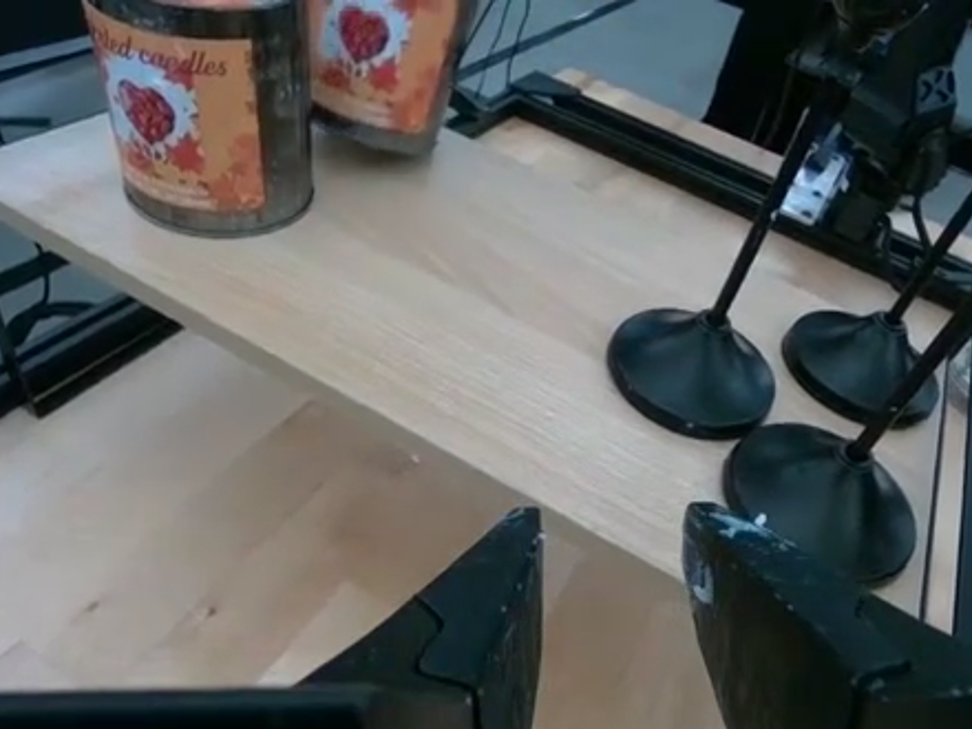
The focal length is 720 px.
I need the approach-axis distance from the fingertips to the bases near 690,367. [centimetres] Roughly 16.1cm
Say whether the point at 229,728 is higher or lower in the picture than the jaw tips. Lower
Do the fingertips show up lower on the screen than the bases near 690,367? Yes
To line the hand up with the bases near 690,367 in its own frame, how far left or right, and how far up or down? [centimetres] Right 4.5cm, down 2.3cm
